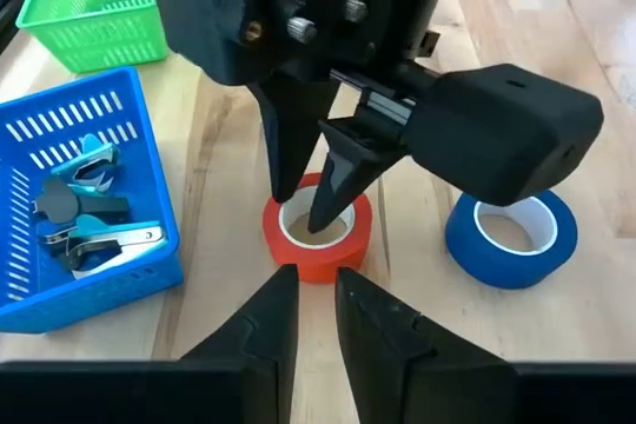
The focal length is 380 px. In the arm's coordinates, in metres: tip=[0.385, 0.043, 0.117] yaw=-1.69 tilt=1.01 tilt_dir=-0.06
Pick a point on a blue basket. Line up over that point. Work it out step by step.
Blue basket: at (7, 290)
Spot straight below the gripper: (321, 381)
Gap right in the picture ~ -0.171 m
Gap up in the picture ~ 0.044 m
Picture right, in the arm's axes = (cos(yaw), sin(yaw)) = (cos(-1.69), sin(-1.69)) = (-0.119, -0.993)
Picture up, in the arm's axes = (-sin(yaw), cos(yaw)) = (0.993, -0.119)
Move = gap right * picture right + gap up * picture up = -0.171 * (-0.119, -0.993) + 0.044 * (0.993, -0.119) = (0.064, 0.165) m
Target = tip + move = (0.385, 0.043) + (0.064, 0.165) = (0.449, 0.208) m
Distance to move = sqrt(0.064**2 + 0.165**2) = 0.177 m
Already lined up (within 0.02 m)? 0.177 >= 0.02, so no
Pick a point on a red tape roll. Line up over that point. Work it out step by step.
Red tape roll: at (318, 259)
Spot straight below the gripper: (321, 381)
Gap right in the picture ~ 0.003 m
Gap up in the picture ~ 0.054 m
Picture right, in the arm's axes = (cos(yaw), sin(yaw)) = (cos(-1.69), sin(-1.69)) = (-0.119, -0.993)
Picture up, in the arm's axes = (-sin(yaw), cos(yaw)) = (0.993, -0.119)
Move = gap right * picture right + gap up * picture up = 0.003 * (-0.119, -0.993) + 0.054 * (0.993, -0.119) = (0.053, -0.009) m
Target = tip + move = (0.385, 0.043) + (0.053, -0.009) = (0.438, 0.034) m
Distance to move = sqrt(0.053**2 + (-0.009)**2) = 0.054 m
Already lined up (within 0.02 m)? 0.054 >= 0.02, so no
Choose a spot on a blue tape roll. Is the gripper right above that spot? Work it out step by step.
Blue tape roll: at (507, 269)
Spot straight below the gripper: (321, 381)
Gap right in the picture ~ 0.099 m
Gap up in the picture ~ 0.047 m
Picture right, in the arm's axes = (cos(yaw), sin(yaw)) = (cos(-1.69), sin(-1.69)) = (-0.119, -0.993)
Picture up, in the arm's axes = (-sin(yaw), cos(yaw)) = (0.993, -0.119)
Move = gap right * picture right + gap up * picture up = 0.099 * (-0.119, -0.993) + 0.047 * (0.993, -0.119) = (0.035, -0.104) m
Target = tip + move = (0.385, 0.043) + (0.035, -0.104) = (0.420, -0.061) m
Distance to move = sqrt(0.035**2 + (-0.104)**2) = 0.110 m
Lined up (within 0.02 m)? 0.110 >= 0.02, so no
